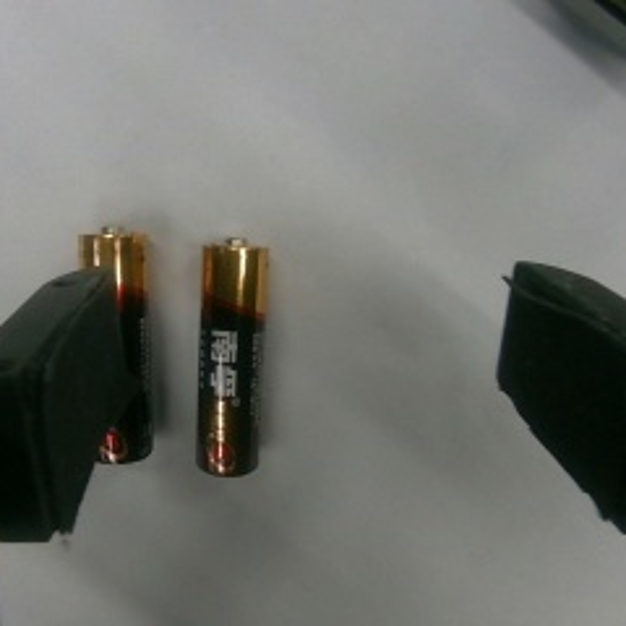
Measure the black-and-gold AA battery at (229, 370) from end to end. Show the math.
Physical span ≈ 5.1 cm
Endpoints: (224, 476), (237, 239)
Apparent span = √((237 - 224)² + (476 - 239)²) = 237 px
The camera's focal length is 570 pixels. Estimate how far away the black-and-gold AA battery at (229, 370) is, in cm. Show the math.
Distance from the camera = focal length × physical span / apparent span = 570 × 5.1 / 237 = 12.3 cm
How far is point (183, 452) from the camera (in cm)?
13.3
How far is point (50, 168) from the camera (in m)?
0.123
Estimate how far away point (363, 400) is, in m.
0.131
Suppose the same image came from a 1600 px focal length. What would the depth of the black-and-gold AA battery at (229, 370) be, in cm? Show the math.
Distance from the camera = focal length × physical span / apparent span = 1600 × 5.1 / 237 = 34.4 cm
